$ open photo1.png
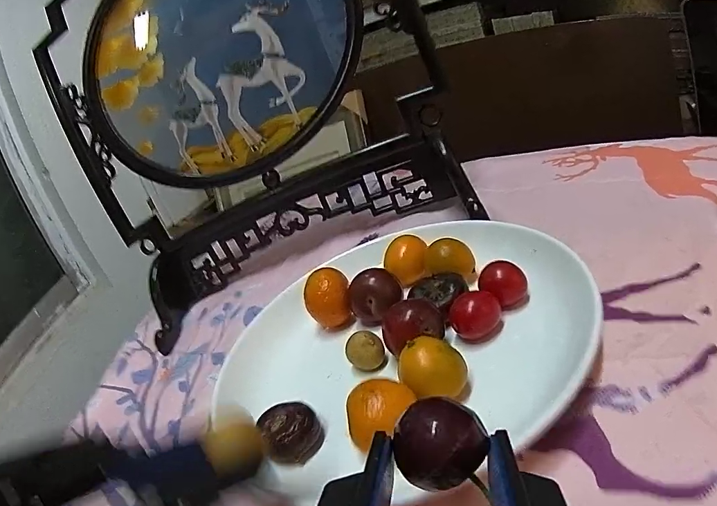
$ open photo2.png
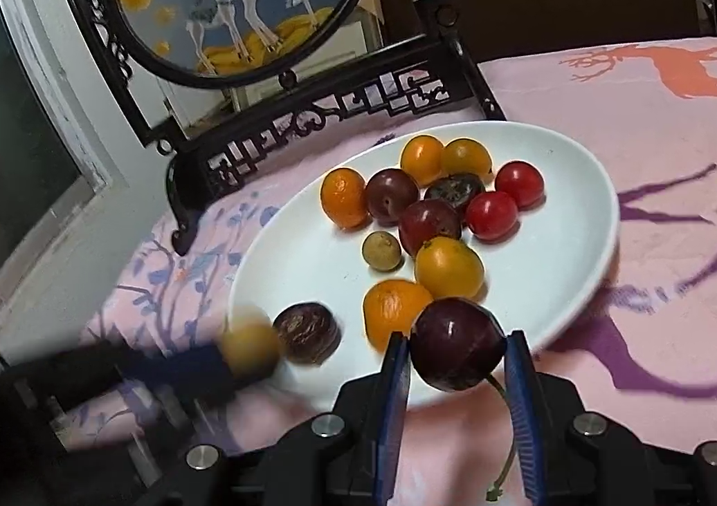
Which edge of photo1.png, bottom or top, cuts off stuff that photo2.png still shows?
bottom
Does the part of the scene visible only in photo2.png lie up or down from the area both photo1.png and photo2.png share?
down
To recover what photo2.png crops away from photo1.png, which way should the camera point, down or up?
up
